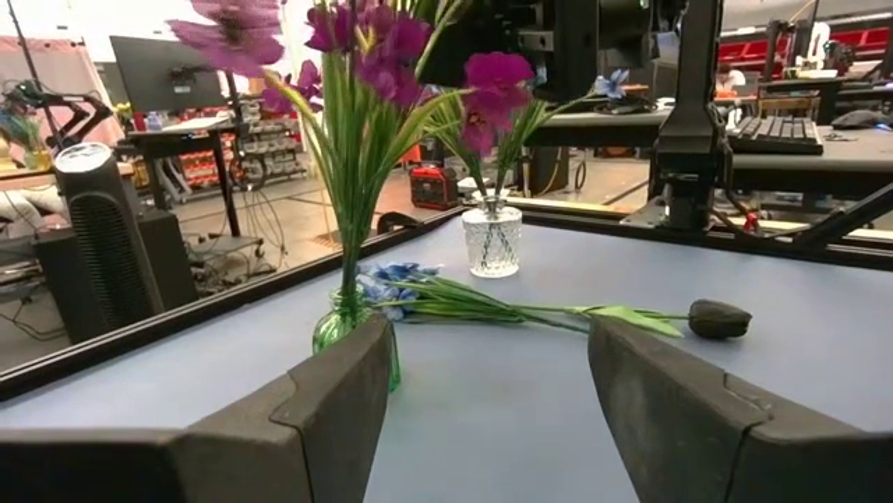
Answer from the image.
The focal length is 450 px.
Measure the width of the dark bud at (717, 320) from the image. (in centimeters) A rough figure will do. 3cm
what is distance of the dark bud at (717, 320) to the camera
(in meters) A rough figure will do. 0.38m
